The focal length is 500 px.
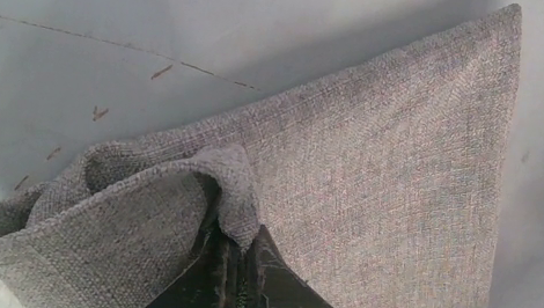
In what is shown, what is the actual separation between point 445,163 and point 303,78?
0.071 m

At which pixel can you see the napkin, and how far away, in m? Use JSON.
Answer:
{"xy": [384, 174], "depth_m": 0.180}

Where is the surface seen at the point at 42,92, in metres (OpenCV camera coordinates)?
(-0.055, -0.015, 0.118)

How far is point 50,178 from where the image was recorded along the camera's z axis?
0.128 metres

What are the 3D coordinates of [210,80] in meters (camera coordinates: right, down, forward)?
(-0.017, -0.020, 0.138)

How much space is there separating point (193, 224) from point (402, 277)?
0.116m

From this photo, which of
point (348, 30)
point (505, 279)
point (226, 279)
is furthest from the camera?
point (505, 279)

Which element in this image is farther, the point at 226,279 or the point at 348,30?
the point at 348,30

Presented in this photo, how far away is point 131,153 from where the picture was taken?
0.128 metres

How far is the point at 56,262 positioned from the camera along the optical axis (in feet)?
0.380

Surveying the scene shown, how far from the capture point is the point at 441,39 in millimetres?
163

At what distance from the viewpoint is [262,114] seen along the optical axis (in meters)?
0.143

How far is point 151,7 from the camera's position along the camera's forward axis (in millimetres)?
122

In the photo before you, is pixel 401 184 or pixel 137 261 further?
pixel 401 184

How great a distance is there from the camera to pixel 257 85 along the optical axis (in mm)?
146

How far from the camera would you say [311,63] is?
5.99 inches

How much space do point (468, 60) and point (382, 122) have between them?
3.4 centimetres

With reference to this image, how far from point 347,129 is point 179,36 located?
6.0 cm
